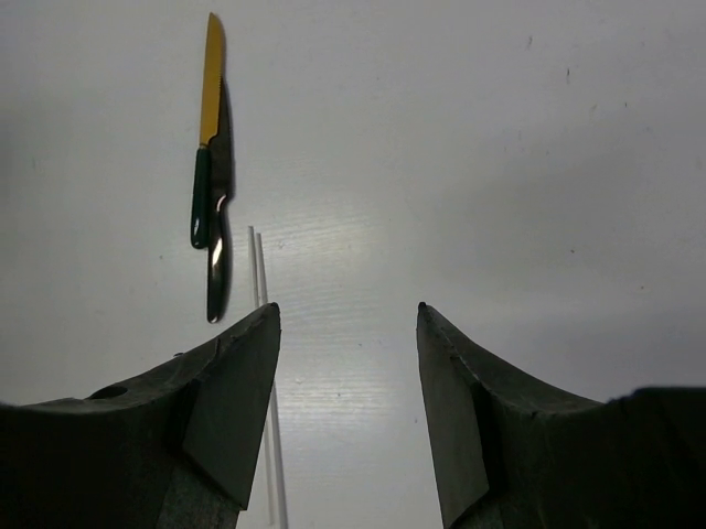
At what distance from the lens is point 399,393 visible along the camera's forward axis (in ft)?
1.039

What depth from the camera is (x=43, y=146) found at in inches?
15.48

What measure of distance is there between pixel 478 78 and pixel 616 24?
9.6 cm

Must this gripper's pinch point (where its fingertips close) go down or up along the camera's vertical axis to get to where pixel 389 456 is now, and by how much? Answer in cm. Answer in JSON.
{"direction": "down", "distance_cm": 12.5}

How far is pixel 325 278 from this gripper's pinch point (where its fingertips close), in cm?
18.4

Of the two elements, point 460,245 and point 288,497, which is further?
point 288,497

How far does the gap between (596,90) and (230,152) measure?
0.275 m

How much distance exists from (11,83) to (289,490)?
0.447m

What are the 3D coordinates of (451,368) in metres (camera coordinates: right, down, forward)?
(0.018, 0.022, 0.089)

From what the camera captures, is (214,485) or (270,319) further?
(270,319)

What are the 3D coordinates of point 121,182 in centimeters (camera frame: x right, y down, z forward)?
(-20.9, -7.0, 37.4)

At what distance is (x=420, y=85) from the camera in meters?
0.321

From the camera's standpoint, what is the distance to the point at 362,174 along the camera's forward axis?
12.92 inches

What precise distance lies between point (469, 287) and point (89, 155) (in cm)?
34.6

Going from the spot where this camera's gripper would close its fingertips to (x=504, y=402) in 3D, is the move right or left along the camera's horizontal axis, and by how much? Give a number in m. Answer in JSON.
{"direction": "right", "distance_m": 0.027}

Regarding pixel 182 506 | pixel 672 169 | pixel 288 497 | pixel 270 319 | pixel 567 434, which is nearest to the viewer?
pixel 567 434

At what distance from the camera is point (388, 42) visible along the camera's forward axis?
1.073ft

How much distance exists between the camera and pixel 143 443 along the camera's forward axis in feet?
0.193

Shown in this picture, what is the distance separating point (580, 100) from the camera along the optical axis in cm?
29.6

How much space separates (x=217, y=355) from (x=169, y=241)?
298 millimetres

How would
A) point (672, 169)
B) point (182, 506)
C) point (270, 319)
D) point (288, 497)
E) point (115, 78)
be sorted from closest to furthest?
1. point (182, 506)
2. point (270, 319)
3. point (672, 169)
4. point (288, 497)
5. point (115, 78)

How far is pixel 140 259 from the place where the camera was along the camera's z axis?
1.204 feet

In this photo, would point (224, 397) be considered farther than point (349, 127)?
No

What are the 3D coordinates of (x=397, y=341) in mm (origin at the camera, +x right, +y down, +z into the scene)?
(26, 58, 318)

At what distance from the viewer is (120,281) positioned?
14.60 inches

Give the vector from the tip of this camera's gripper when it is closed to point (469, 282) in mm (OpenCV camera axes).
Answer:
(82, -4, 160)

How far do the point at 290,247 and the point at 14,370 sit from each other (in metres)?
0.290
